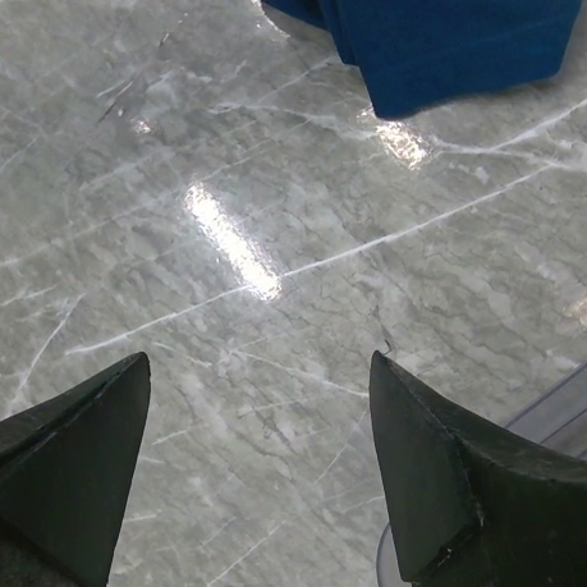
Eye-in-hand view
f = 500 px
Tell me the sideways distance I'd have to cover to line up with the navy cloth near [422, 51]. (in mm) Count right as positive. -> 77
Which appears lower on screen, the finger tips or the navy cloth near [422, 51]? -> the finger tips
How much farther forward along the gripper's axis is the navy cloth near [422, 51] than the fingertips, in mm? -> 174
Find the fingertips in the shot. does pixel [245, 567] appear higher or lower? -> lower
